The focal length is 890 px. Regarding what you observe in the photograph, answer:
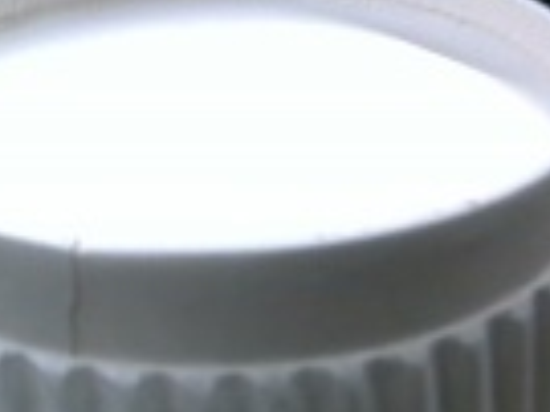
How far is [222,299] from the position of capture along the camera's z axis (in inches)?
1.95

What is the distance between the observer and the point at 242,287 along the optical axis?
0.050 metres

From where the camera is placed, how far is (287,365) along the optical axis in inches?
2.03

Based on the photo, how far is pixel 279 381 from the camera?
5.1 centimetres

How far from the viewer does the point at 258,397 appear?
2.02 inches
